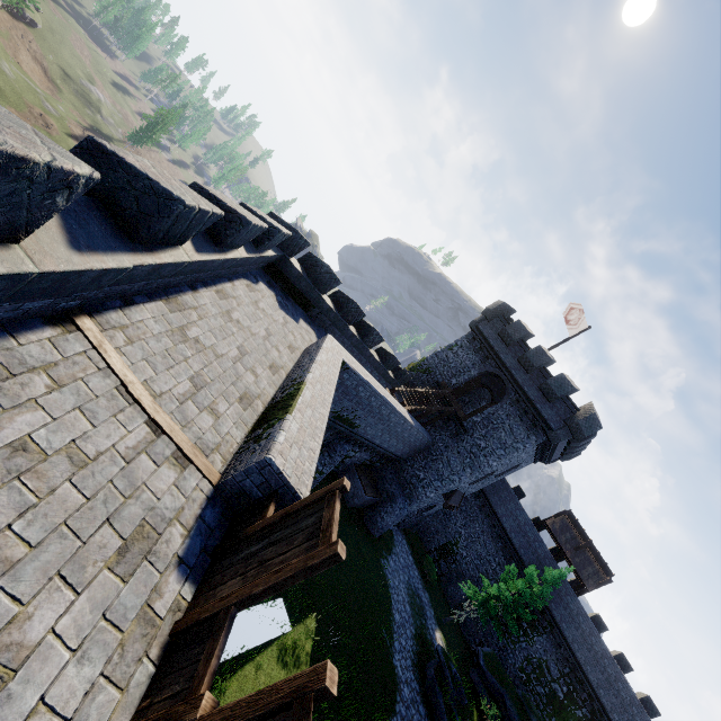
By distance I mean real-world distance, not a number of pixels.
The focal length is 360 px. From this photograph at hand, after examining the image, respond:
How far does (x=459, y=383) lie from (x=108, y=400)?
26.1 metres

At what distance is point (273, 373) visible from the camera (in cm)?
944

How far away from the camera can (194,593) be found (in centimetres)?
412

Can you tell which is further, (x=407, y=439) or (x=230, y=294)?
(x=407, y=439)

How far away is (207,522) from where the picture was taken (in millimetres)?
4824

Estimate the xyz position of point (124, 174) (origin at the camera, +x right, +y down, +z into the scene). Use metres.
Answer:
(-2.92, -2.31, 4.46)

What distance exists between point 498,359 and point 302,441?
2403cm

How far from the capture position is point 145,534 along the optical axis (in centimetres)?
396

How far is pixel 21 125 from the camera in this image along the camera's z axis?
2729mm

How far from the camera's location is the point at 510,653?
3162 cm

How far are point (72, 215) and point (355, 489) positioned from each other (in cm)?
2295

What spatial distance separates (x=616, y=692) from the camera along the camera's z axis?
28016 millimetres

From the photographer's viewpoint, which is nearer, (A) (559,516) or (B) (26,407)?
(B) (26,407)

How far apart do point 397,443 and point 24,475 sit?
21401 mm

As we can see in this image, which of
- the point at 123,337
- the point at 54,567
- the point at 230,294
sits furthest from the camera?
the point at 230,294

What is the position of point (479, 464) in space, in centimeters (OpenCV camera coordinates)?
(837, 733, 2538)

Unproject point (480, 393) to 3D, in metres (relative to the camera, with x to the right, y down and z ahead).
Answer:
(11.72, 3.25, 35.22)

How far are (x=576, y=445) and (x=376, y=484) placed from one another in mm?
14765

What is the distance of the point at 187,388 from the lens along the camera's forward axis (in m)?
5.93

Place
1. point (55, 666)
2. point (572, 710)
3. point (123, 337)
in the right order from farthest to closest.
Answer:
point (572, 710) > point (123, 337) > point (55, 666)

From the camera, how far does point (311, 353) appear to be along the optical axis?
37.3 feet

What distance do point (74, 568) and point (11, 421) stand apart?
1.47m

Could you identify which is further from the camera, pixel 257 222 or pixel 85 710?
pixel 257 222
